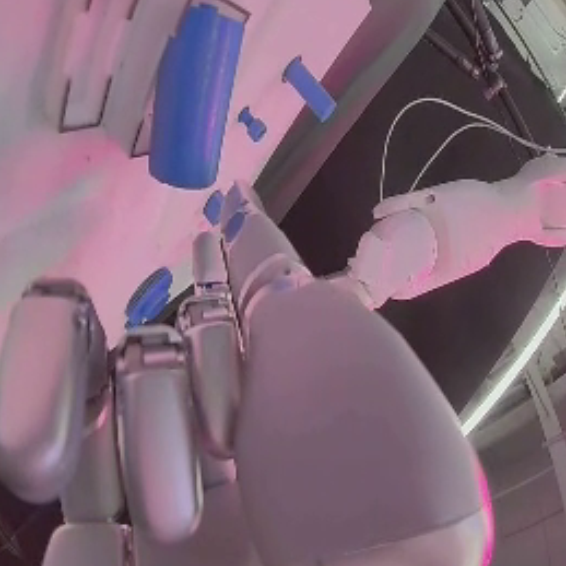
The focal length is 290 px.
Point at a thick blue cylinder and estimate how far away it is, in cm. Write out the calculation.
Position in the image: (197, 66)
Edge pixels: (176, 187), (209, 4)
Apparent size = sqrt((209 - 176)^2 + (187 - 4)^2) = 186 px
Real size ≈ 6.1 cm
Depth = focal length * real size / apparent size = 290 * 6.1 / 186 = 9.5 cm
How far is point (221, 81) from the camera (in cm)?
10.3
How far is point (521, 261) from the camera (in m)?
0.911
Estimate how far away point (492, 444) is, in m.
2.447
